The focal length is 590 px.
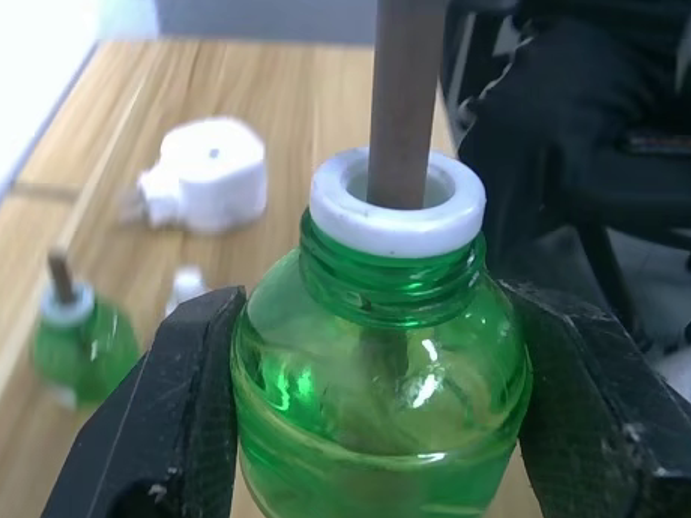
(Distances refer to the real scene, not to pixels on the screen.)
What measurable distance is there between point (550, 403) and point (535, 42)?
0.913m

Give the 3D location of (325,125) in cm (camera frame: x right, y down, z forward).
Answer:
(-1.5, -9.6, 42.9)

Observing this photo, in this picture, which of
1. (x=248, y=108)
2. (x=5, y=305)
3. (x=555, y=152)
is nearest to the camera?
(x=5, y=305)

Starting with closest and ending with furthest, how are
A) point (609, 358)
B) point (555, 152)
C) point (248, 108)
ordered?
point (609, 358) < point (248, 108) < point (555, 152)

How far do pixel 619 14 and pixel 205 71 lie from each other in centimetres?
66.5

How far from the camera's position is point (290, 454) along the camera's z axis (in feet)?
0.250

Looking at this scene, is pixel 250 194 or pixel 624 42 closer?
pixel 250 194

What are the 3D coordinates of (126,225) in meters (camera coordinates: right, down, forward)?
(-0.129, -0.019, 0.345)

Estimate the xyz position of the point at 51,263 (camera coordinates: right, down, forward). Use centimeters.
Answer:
(-11.2, 0.2, 22.3)

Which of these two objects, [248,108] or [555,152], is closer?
[248,108]

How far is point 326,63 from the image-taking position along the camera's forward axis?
0.499 metres

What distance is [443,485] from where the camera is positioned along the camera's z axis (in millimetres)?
75

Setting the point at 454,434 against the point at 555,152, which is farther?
the point at 555,152

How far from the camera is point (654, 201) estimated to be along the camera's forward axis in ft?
2.783

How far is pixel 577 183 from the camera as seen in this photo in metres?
0.850

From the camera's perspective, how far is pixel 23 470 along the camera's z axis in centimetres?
24.5

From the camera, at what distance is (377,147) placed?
0.237 ft

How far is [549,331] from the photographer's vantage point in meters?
0.078

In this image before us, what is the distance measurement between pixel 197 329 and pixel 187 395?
1.3 centimetres

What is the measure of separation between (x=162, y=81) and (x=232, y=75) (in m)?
0.055

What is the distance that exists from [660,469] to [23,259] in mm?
341

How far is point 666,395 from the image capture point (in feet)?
0.214

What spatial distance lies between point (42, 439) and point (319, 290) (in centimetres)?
23.3
